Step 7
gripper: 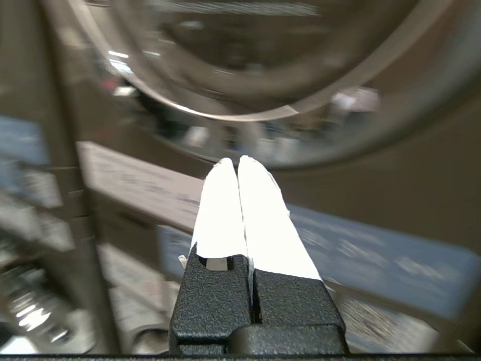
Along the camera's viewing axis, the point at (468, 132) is 29.5 centimetres out.
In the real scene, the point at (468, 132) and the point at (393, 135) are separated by 5.7 centimetres, point to point.
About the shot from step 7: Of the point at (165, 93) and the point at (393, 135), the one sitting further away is the point at (165, 93).
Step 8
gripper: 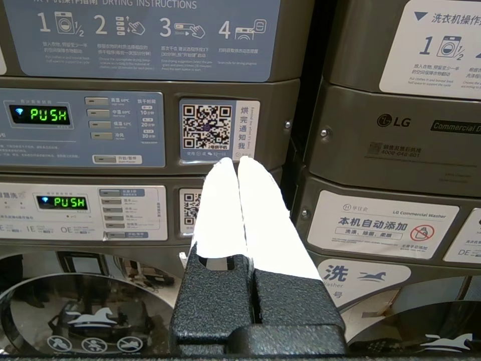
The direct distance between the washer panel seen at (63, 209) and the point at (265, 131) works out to 30.8 centimetres.
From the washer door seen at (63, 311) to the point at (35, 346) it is 14.1 centimetres.
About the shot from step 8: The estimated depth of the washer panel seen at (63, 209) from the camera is 45.0 centimetres.
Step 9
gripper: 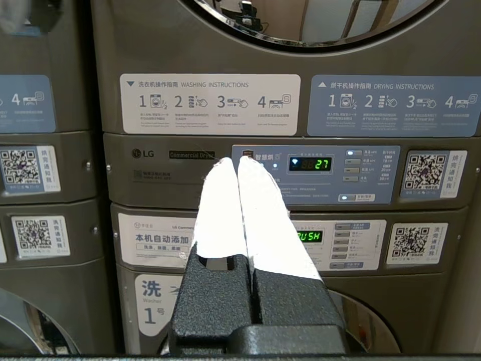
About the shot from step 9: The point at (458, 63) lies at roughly 53.0 centimetres from the camera.
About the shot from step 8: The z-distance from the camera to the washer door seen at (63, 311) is 60.1 centimetres.
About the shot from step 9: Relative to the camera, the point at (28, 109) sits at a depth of 51.2 centimetres.
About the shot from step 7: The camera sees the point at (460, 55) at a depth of 27.1 centimetres.
